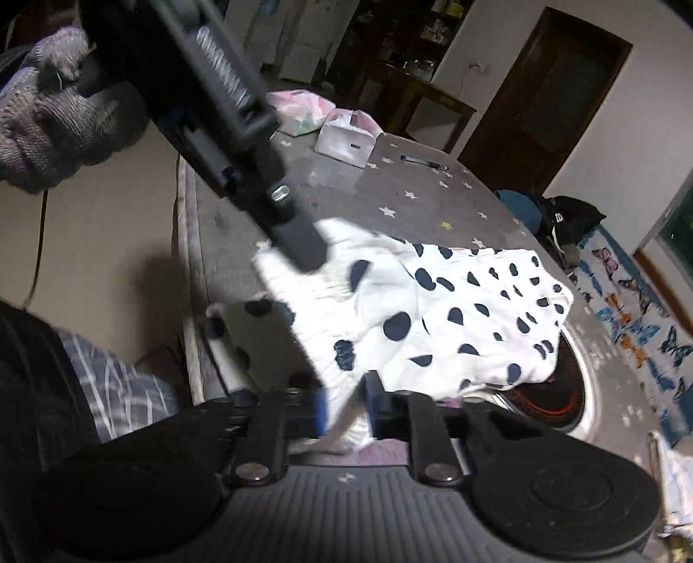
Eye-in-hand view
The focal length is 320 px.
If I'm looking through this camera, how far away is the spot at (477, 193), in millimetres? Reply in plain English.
The camera sees the spot at (477, 193) at a depth of 655 millimetres.

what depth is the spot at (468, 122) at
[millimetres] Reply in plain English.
From the lens, the spot at (468, 122) is about 2344 millimetres away.

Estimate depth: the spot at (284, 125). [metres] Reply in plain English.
The camera is separated from the spot at (284, 125) by 0.465 metres.

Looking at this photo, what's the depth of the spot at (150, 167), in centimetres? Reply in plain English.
The spot at (150, 167) appears at a camera distance of 134.2 centimetres.

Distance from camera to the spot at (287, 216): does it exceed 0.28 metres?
No

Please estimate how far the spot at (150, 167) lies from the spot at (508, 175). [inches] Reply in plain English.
The estimated distance from the spot at (508, 175) to the spot at (150, 167) is 95.3 inches.

